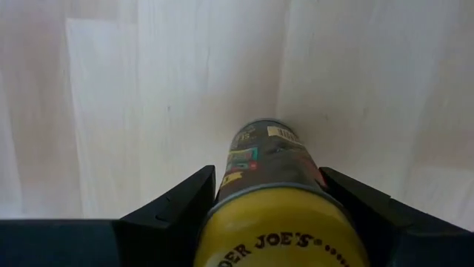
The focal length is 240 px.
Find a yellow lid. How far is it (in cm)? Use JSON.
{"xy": [278, 227], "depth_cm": 5.9}
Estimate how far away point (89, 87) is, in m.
0.159
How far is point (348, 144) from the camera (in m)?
0.159
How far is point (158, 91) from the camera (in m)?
0.157
